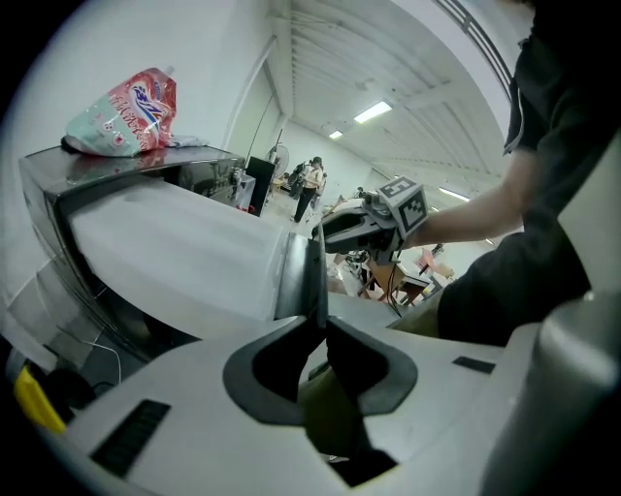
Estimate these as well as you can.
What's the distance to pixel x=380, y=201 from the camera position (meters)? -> around 0.238 m
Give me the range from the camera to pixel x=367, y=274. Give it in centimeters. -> around 244.9 cm
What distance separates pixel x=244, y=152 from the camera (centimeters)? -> around 267.0 cm
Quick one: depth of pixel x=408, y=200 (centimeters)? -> around 19.0 cm
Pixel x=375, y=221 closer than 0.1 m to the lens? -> nope
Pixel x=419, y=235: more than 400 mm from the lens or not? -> nope
